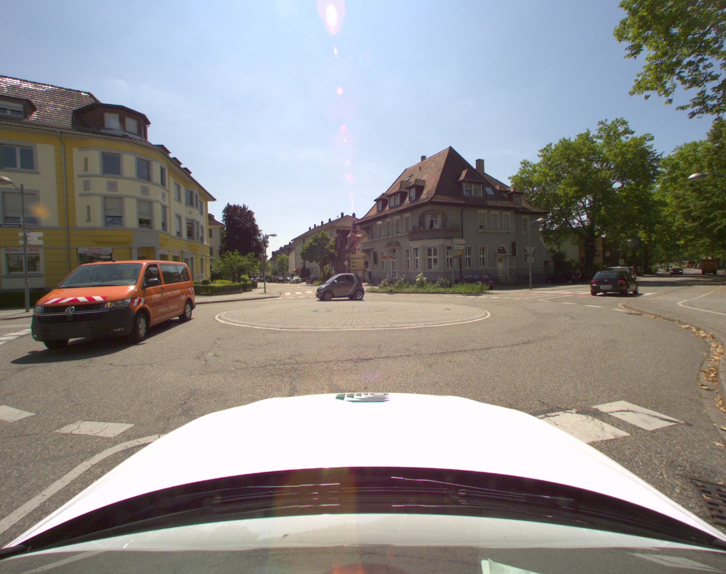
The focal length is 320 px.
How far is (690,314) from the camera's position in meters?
10.0

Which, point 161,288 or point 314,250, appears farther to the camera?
point 314,250

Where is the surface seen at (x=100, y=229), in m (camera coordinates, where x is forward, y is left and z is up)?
(21.61, 17.84, 3.87)

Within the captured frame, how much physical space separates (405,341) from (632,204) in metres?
42.0

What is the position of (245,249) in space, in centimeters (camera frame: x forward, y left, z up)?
(5655, 2070, 659)

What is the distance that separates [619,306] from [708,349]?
26.4 feet

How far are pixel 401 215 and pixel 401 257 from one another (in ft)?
15.1

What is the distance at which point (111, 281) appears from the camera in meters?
8.67

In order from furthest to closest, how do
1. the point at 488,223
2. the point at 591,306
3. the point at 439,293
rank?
the point at 488,223 → the point at 439,293 → the point at 591,306

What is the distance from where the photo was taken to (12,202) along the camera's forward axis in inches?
784

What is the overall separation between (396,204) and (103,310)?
113ft

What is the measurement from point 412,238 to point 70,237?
2721cm

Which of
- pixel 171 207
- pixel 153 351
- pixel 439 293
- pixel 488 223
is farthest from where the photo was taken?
pixel 488 223

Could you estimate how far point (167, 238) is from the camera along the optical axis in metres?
26.1

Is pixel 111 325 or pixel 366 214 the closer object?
pixel 111 325

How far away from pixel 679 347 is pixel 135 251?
28.0m

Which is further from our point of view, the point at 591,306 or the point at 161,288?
the point at 591,306

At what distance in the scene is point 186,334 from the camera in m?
8.20

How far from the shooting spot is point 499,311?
39.3 feet

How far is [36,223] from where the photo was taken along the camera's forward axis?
20464mm

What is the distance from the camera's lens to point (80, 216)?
846 inches

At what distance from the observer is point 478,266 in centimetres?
3393

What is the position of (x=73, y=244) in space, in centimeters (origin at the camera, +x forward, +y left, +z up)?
(2139, 1946, 286)
